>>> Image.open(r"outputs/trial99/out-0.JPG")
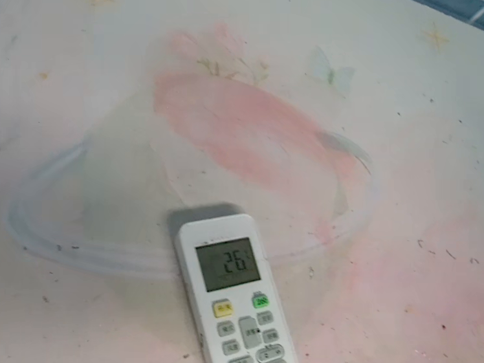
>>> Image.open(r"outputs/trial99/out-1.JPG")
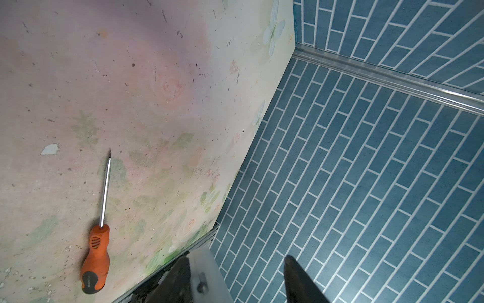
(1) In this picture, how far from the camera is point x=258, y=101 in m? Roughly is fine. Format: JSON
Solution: {"estimate_m": 0.51}
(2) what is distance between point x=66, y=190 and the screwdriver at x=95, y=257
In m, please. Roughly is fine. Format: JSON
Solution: {"estimate_m": 0.10}
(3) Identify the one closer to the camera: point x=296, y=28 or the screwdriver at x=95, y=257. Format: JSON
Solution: {"estimate": "screwdriver at x=95, y=257"}
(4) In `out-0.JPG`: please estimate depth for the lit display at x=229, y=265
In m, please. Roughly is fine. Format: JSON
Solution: {"estimate_m": 0.27}
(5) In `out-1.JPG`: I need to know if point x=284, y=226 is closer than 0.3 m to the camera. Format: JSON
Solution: {"estimate": false}
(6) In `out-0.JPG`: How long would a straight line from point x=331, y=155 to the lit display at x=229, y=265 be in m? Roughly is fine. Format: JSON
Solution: {"estimate_m": 0.14}
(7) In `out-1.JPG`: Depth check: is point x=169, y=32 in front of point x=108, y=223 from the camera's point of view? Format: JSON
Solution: {"estimate": true}
